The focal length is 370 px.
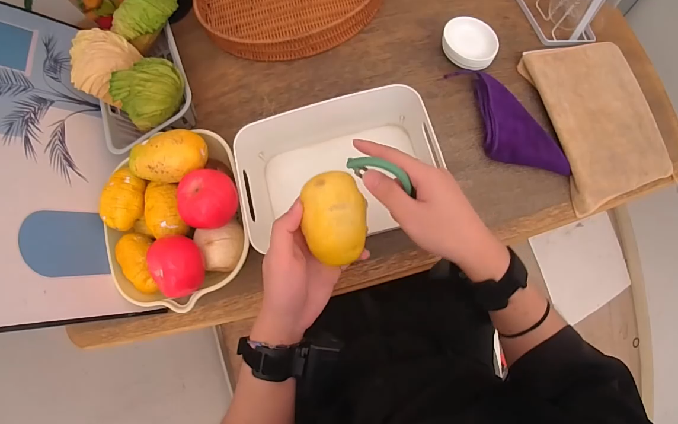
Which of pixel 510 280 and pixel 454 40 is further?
pixel 454 40

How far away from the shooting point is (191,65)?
0.593 metres

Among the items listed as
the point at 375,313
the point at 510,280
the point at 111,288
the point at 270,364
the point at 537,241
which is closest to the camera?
the point at 510,280

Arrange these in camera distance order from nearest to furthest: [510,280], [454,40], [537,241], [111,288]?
[510,280] < [111,288] < [454,40] < [537,241]

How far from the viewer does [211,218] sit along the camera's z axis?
1.350 feet

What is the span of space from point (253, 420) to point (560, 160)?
1.764 feet

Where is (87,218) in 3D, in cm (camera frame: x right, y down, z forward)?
(-35.7, 0.3, 43.2)

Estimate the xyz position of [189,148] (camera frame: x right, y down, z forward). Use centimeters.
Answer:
(-18.5, -8.2, 42.5)

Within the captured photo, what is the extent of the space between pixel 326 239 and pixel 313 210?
0.028 m

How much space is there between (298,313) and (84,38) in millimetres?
513

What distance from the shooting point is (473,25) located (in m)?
0.507

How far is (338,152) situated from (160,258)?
28.8 centimetres

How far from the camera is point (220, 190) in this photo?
0.409 m

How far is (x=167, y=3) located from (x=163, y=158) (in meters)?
0.280

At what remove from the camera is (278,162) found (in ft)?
1.730

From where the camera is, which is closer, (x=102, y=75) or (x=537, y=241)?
(x=102, y=75)

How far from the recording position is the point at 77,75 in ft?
1.365

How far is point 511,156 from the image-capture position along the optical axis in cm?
49.2

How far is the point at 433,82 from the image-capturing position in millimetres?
542

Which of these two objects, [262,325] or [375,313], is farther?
[375,313]

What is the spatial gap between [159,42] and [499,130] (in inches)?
25.08

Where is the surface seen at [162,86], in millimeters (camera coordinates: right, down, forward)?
(-229, -171, 423)

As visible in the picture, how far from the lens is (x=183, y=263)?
1.314 ft
